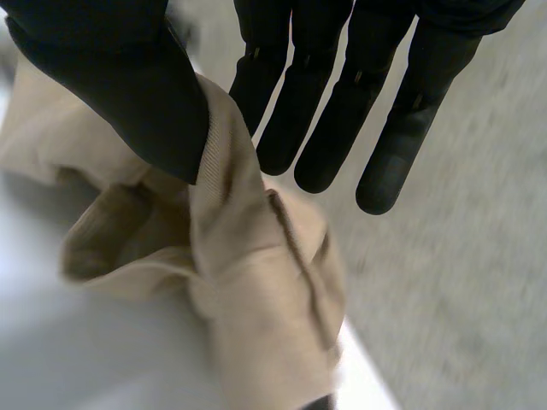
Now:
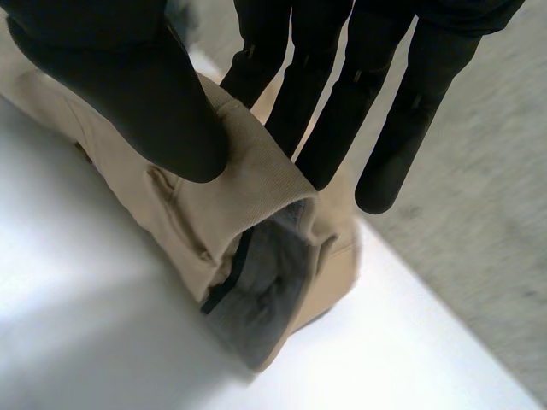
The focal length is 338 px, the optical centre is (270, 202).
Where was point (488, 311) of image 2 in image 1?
[409, 376]
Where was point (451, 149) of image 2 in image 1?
[406, 221]
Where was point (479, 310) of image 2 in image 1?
[401, 373]
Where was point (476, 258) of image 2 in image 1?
[408, 325]
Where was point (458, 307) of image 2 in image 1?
[383, 367]
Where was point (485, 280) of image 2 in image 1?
[412, 347]
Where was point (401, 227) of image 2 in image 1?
[347, 281]
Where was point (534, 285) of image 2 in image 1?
[452, 361]
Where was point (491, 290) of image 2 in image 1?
[415, 357]
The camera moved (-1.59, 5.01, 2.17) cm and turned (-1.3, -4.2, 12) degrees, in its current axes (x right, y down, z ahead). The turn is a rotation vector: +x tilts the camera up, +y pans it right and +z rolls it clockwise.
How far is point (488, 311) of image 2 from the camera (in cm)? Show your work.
Match in image 1: (409, 376)
Lens distortion: small
With the camera's turn undone = (409, 376) rotated by (1.3, 4.2, -12) degrees = (471, 337)
Parallax in y = 337 - 311 = 26 px
Pixels from centre = 337 - 202 = 135 px
Depth = (focal length * move down - pixels from centre * move ahead) / parallax = (338 * 5.01 - 135 * 2.17) / 26 = (1693.38 - 292.95) / 26 = 1400.43 / 26 = 53.9 cm
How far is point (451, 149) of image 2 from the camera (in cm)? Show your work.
Match in image 1: (406, 221)
Lens distortion: small
With the camera's turn undone = (406, 221) rotated by (1.3, 4.2, -12) degrees = (436, 182)
Parallax in y = 182 - 149 = 33 px
Pixels from centre = 182 - 202 = -20 px
Depth = (focal length * move down - pixels from centre * move ahead) / parallax = (338 * 5.01 - (-20) * 2.17) / 33 = (1693.38 - (-43.4)) / 33 = 1736.78 / 33 = 52.6 cm
